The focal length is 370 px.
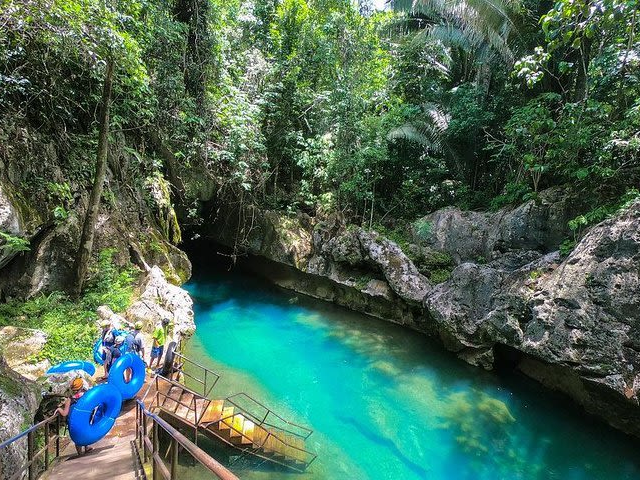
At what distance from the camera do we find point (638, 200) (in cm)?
719

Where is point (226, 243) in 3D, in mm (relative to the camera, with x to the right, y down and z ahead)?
(-4587, 168, 18012)

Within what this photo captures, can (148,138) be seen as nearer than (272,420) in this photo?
No

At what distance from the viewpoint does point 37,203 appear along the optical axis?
25.6 ft

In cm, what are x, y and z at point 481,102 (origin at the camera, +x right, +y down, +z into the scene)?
(564, -481, 1282)

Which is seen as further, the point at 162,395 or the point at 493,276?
the point at 493,276

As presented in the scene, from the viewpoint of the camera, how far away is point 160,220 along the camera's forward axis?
11998 mm

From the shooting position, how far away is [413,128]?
1308 centimetres

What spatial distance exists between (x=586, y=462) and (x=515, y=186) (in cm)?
723

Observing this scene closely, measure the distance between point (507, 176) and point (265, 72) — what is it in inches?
386

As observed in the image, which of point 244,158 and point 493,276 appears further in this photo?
point 244,158

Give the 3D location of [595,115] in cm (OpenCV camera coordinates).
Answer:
(680, -307, 904)

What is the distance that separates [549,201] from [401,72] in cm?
872

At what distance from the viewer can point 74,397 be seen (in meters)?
5.16

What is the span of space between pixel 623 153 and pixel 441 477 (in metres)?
7.83

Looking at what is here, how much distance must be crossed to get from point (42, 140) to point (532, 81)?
9476 millimetres

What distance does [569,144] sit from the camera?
937 cm

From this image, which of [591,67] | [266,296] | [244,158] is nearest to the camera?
[591,67]

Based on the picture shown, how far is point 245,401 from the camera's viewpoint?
8.81 meters

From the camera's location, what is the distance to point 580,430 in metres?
8.10

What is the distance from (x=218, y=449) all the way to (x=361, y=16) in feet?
50.0

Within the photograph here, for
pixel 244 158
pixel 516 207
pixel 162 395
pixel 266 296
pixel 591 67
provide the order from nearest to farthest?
pixel 162 395, pixel 591 67, pixel 516 207, pixel 244 158, pixel 266 296

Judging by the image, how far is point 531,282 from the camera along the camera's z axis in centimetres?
883
